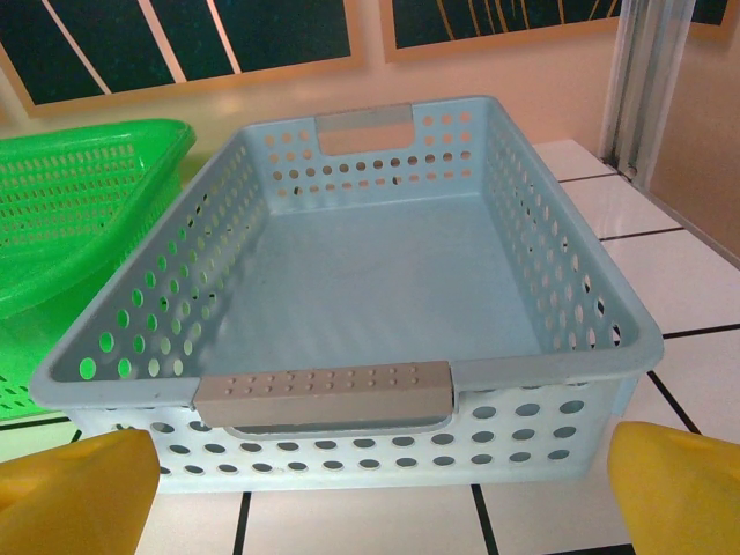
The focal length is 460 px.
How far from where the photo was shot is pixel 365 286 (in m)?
0.308

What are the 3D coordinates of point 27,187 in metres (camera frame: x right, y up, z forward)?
(-0.327, 0.090, 0.431)

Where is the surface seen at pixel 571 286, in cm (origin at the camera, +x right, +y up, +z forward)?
(8.8, -0.2, 19.8)

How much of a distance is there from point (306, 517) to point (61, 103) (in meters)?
0.454

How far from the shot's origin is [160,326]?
0.744ft

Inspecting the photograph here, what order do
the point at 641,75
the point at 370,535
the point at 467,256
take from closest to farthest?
the point at 370,535 → the point at 467,256 → the point at 641,75

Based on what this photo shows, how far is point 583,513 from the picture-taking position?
6.97 inches

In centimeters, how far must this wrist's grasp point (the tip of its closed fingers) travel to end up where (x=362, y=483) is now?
11.2

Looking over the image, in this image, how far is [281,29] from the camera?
0.411 m

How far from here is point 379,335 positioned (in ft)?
0.876

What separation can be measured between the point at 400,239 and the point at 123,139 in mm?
282

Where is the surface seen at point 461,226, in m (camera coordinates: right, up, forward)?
(0.072, 0.044, 0.356)

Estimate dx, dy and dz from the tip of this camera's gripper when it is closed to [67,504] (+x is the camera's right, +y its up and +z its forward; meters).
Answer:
(-0.048, 0.001, -0.024)

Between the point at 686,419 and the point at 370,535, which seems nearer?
the point at 370,535

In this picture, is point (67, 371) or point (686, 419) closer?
point (67, 371)

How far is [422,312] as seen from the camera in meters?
0.280

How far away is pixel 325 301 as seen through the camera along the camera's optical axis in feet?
0.981

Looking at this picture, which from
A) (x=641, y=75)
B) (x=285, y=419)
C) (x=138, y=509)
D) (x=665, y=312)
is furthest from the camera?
(x=641, y=75)

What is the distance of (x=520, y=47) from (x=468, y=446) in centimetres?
40.0

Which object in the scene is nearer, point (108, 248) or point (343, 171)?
point (108, 248)

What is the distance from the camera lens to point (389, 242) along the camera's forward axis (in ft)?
1.145

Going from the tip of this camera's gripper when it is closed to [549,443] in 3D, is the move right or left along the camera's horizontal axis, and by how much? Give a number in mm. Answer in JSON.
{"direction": "right", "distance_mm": 65}

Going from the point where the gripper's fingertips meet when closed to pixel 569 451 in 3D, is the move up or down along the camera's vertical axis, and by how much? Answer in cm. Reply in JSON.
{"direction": "down", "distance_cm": 3.0}

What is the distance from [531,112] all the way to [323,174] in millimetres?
233

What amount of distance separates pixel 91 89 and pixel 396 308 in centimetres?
37.3

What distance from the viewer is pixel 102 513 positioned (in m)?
0.077

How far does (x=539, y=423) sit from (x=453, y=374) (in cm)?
4.6
